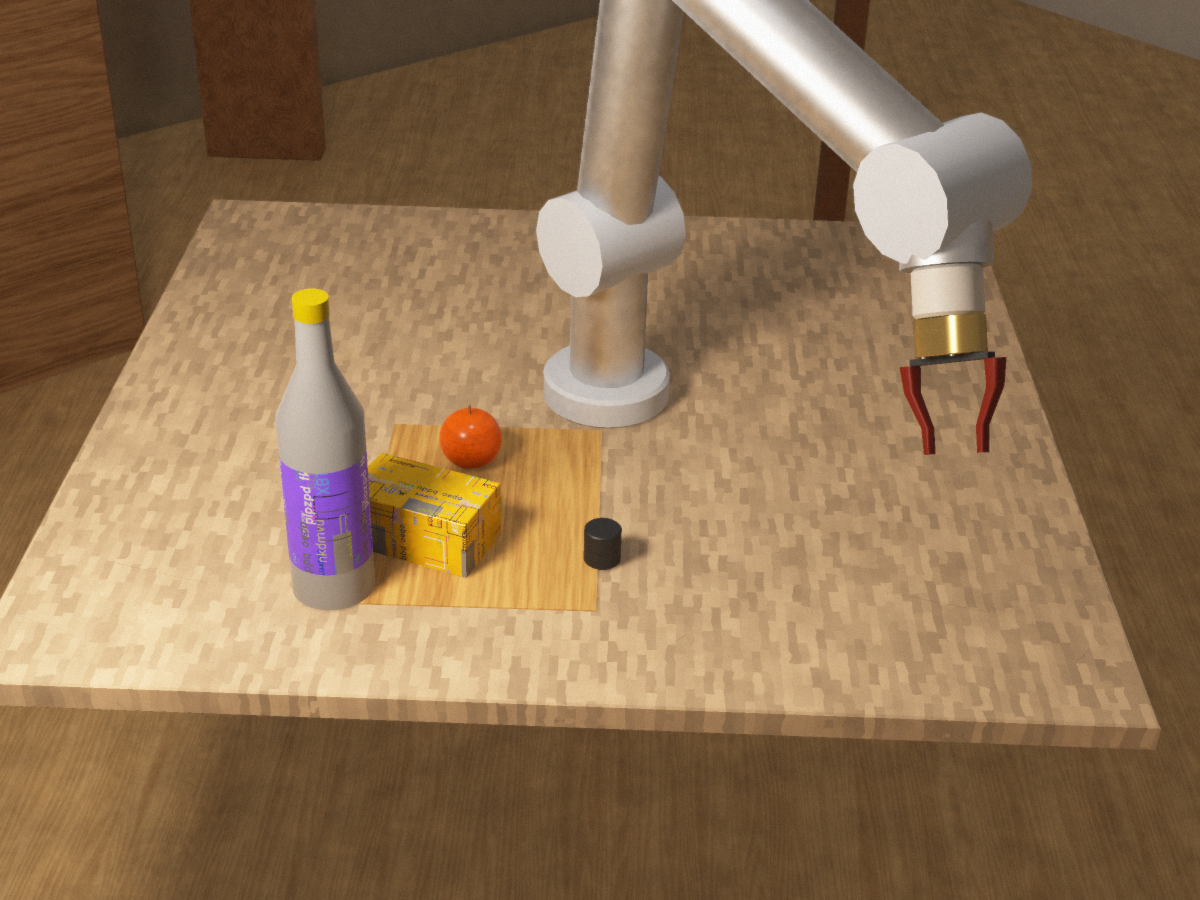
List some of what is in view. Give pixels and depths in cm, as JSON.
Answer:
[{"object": "cylinder", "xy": [602, 543], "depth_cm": 154.0}, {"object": "box", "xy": [432, 514], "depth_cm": 152.2}]

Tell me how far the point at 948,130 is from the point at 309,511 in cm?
64.3

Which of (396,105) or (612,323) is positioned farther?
(396,105)

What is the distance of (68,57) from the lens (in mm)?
2905

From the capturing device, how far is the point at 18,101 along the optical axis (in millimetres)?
2881

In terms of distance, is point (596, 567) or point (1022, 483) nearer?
point (596, 567)

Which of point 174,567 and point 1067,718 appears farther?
point 174,567

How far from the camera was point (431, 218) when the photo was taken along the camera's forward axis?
86.06 inches

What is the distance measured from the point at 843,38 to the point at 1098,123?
316.7 cm

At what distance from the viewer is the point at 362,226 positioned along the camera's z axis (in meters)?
2.161

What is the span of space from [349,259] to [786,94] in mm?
795

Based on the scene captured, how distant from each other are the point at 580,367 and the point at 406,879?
785mm

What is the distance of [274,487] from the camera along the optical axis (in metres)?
1.661

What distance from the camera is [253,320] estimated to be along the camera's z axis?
194.5cm

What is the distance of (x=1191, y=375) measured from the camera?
10.757ft

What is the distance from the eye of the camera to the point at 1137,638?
2593 millimetres

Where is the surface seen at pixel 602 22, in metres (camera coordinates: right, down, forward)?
(0.002, -0.400, 1.546)

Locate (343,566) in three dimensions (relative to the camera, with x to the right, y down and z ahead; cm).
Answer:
(-22.9, 10.4, 147.6)
